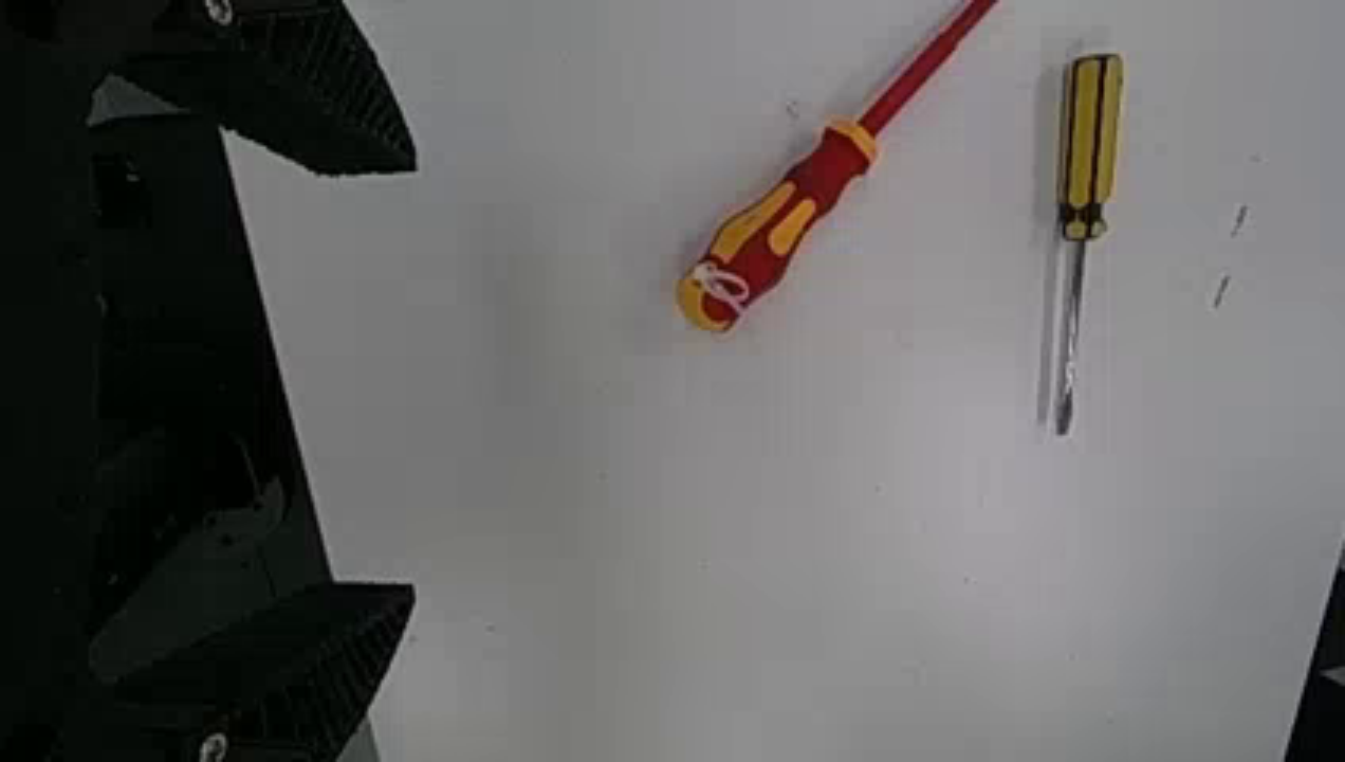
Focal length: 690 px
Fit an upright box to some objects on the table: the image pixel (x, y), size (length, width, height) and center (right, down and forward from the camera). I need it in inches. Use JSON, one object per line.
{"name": "yellow and black screwdriver", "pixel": [1095, 84], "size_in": [6.3, 1.0, 0.8], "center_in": [7.1, -2.5, 12.5]}

